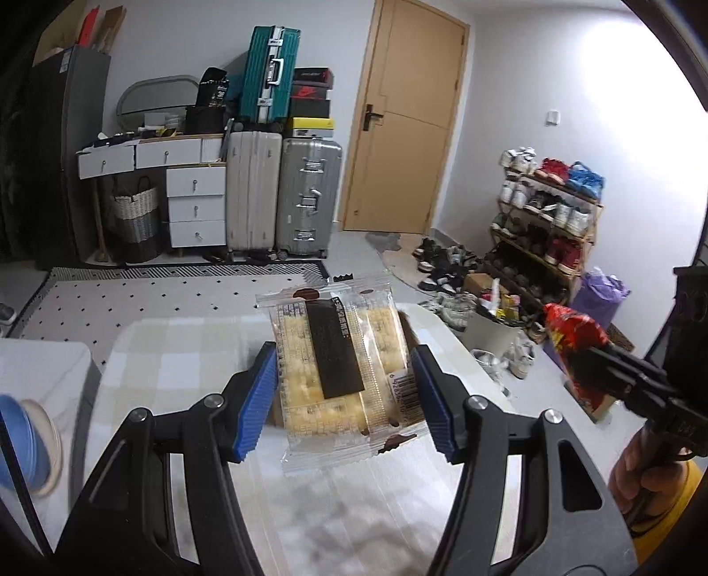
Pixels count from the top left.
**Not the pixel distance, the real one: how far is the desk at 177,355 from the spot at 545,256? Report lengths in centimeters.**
199.1

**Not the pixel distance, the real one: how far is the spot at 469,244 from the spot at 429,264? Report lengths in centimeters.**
77.2

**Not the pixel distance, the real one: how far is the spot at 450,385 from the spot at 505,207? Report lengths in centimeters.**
227.8

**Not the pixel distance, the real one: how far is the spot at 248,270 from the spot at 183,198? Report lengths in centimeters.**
64.8

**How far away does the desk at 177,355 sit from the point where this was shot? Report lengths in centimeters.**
46.8

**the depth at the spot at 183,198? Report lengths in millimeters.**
1452

